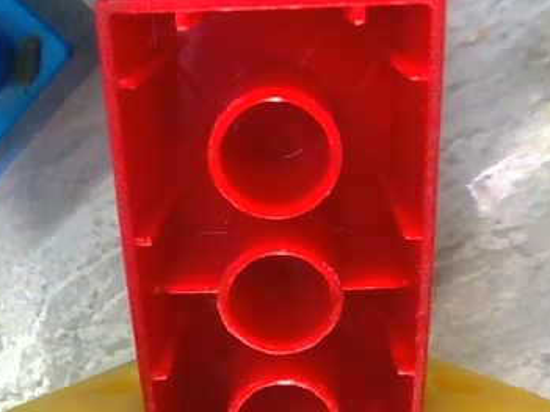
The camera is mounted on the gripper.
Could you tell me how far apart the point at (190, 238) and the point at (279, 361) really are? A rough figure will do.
approx. 2 cm
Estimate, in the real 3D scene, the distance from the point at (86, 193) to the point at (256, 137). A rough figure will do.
approx. 3 cm
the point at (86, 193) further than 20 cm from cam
no
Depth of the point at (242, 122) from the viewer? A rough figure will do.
approx. 8 cm
